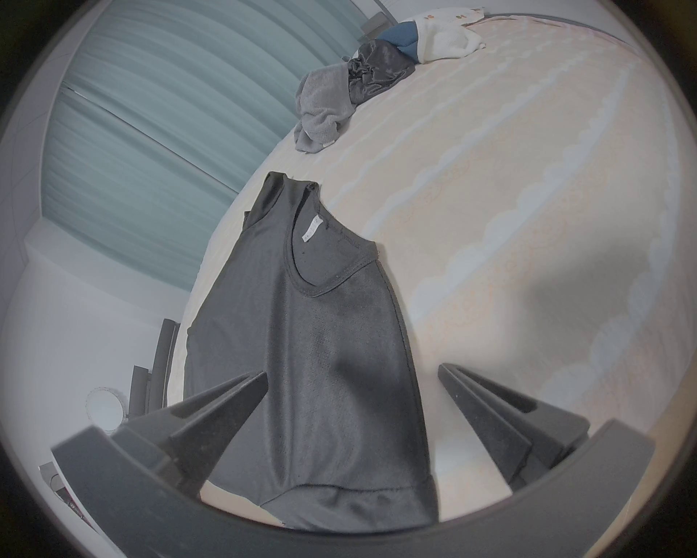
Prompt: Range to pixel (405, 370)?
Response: About 8.9cm from the camera.

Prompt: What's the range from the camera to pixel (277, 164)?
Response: About 56.5cm from the camera.

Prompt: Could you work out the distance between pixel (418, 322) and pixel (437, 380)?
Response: About 3.2cm.

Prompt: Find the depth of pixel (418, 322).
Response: 9.7cm from the camera.

